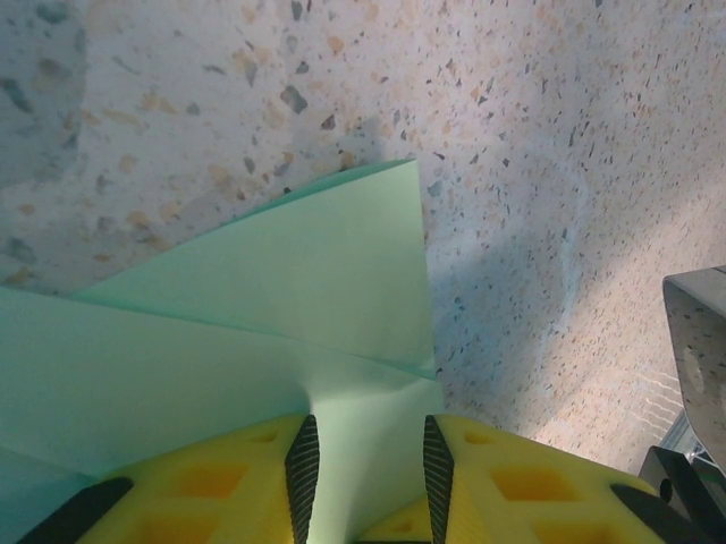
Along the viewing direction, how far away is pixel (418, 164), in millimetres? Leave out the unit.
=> 93
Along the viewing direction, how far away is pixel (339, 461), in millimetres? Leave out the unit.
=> 103
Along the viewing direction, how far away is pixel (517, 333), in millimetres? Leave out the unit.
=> 147
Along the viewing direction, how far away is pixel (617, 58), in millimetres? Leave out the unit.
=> 137
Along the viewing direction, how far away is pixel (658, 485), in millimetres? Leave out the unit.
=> 128
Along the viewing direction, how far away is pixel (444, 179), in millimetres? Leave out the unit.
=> 99
